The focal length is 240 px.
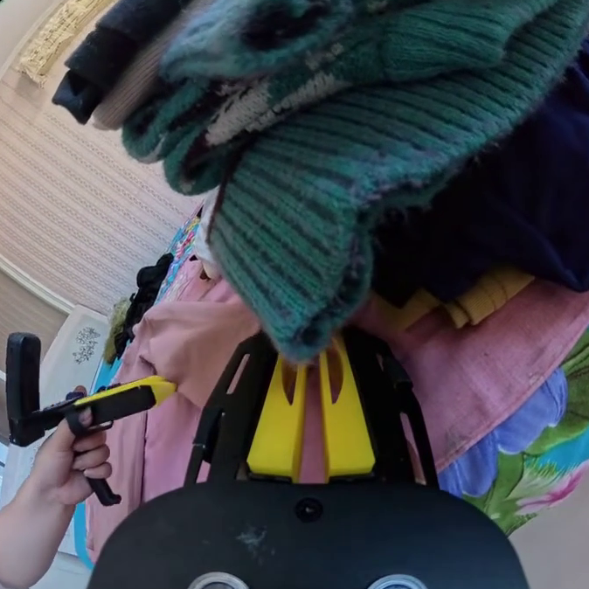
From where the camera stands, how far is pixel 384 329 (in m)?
0.133

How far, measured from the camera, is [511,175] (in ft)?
0.214

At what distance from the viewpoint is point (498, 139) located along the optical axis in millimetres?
53

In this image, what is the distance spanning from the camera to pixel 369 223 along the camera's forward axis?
0.062 meters

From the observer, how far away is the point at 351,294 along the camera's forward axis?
0.078 meters

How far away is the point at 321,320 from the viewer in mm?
76

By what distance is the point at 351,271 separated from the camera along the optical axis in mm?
68

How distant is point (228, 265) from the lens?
0.328ft
